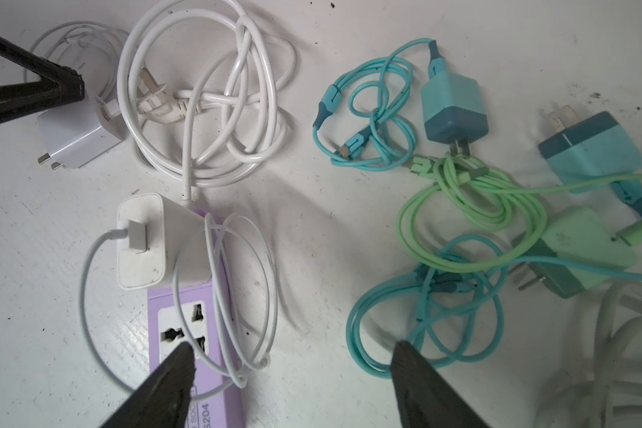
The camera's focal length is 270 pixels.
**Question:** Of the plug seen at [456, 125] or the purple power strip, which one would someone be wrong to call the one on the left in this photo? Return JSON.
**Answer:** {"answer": "the plug"}

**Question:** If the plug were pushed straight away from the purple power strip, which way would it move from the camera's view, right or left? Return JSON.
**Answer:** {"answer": "right"}

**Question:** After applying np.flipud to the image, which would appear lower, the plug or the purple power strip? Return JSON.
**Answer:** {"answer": "the plug"}

